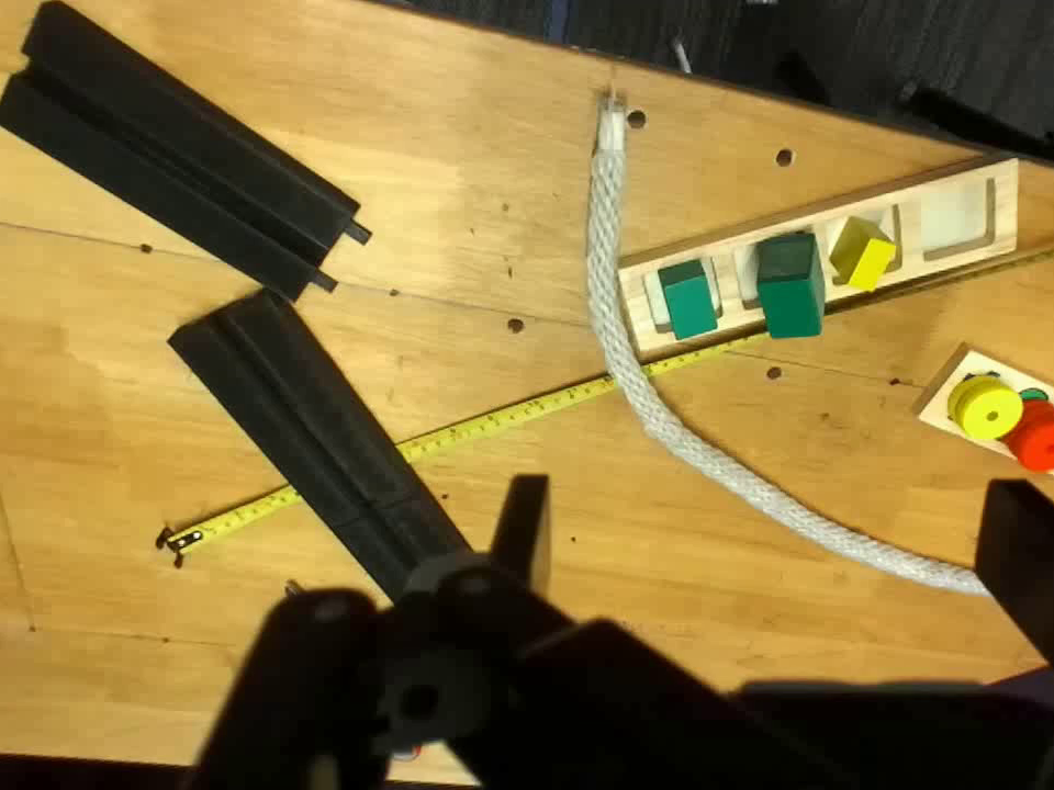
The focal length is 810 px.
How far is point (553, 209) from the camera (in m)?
0.42
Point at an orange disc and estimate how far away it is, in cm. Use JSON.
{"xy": [1045, 437], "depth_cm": 50.4}
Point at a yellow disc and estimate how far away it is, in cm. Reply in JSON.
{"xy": [987, 404], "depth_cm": 48.5}
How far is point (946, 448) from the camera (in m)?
0.53
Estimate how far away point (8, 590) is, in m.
0.54
